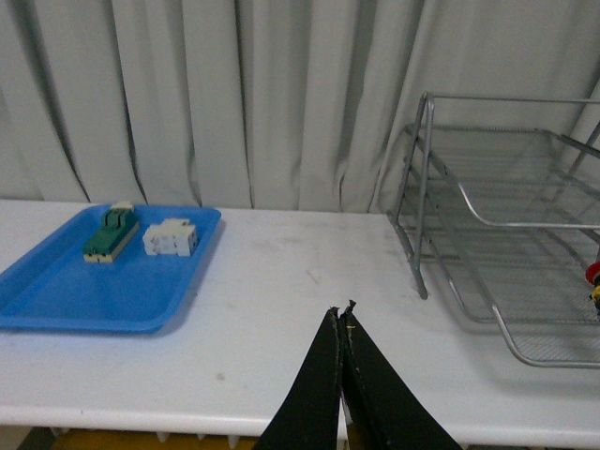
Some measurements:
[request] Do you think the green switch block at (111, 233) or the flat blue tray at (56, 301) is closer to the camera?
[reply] The flat blue tray.
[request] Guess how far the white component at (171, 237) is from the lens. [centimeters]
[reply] 60.4 cm.
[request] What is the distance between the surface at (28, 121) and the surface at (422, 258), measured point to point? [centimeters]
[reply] 73.5 cm.
